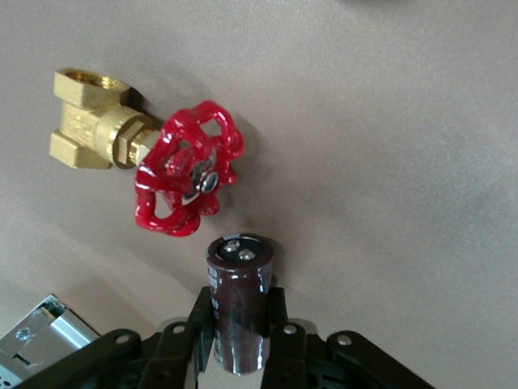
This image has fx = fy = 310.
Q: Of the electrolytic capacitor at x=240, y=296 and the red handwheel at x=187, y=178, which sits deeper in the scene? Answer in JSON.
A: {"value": "electrolytic capacitor"}
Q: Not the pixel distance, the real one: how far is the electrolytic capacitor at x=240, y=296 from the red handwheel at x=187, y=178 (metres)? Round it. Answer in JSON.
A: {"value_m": 0.06}
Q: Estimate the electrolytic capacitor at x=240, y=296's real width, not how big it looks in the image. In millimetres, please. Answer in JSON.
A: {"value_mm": 24}
